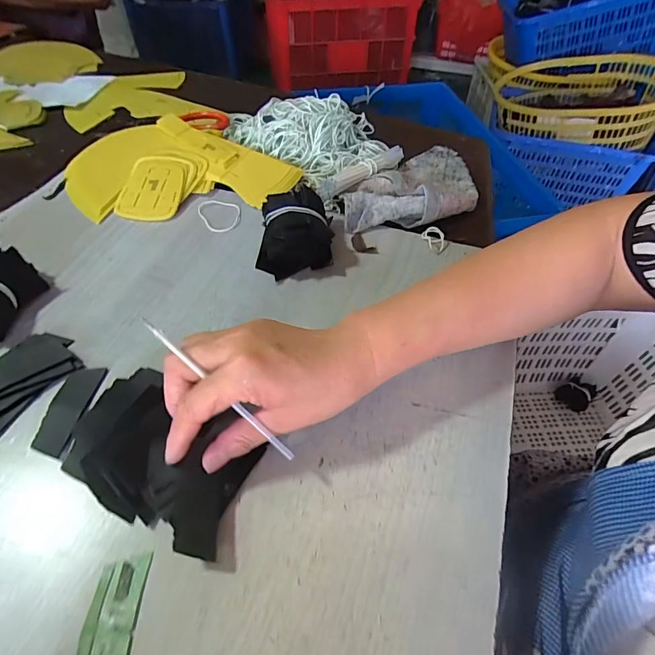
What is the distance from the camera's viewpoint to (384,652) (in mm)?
221

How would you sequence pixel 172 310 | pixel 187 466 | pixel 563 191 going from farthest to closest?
pixel 563 191 > pixel 172 310 > pixel 187 466

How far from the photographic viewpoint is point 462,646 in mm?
223

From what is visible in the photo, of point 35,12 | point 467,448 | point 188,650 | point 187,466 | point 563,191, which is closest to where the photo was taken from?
point 188,650

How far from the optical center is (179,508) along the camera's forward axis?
251 millimetres

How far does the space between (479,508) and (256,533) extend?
0.14 meters

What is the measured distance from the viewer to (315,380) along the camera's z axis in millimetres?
251

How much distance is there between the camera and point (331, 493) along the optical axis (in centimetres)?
27.5

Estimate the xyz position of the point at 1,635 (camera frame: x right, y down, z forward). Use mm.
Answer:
(-180, 170, 225)

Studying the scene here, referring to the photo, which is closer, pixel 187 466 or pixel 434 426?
pixel 187 466

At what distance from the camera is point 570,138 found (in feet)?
4.93

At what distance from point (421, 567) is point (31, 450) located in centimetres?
27.6

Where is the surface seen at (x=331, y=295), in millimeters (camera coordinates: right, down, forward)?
(4, -30, 389)

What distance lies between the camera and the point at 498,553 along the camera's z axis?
251 millimetres

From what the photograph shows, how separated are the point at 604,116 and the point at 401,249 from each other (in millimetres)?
1433

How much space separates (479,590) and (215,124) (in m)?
0.61

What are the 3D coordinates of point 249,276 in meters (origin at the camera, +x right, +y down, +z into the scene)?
(-0.077, -0.050, 0.402)

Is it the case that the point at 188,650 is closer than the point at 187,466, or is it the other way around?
the point at 188,650

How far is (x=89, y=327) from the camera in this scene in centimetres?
35.9

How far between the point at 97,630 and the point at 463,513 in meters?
0.22

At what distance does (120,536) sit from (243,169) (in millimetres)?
403

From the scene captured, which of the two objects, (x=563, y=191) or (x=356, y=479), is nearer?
(x=356, y=479)

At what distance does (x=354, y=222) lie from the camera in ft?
1.46
